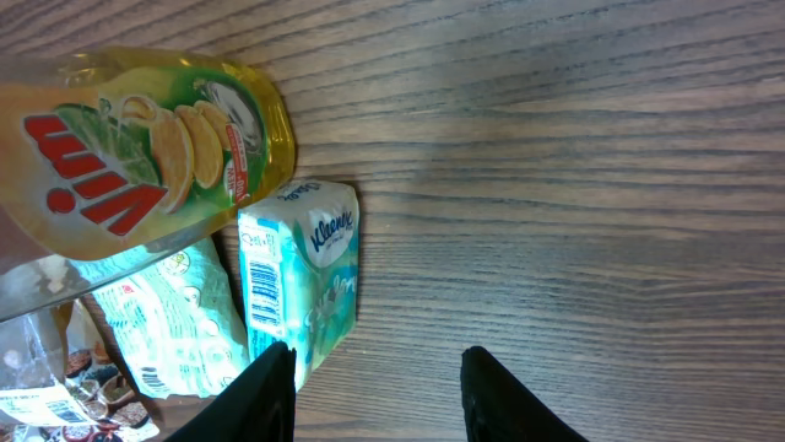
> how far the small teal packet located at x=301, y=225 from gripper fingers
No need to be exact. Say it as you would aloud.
six centimetres
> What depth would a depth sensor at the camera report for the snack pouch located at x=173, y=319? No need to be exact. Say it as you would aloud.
twenty centimetres
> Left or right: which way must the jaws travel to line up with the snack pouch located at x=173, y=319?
left
